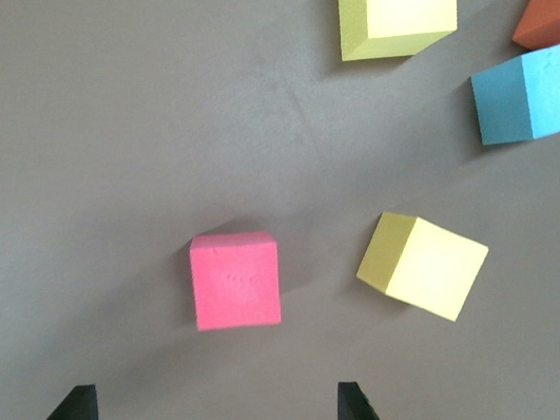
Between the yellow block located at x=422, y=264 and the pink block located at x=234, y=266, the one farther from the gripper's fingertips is the yellow block.
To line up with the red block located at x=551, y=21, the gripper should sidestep right.
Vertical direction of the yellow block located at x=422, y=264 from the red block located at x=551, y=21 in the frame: down
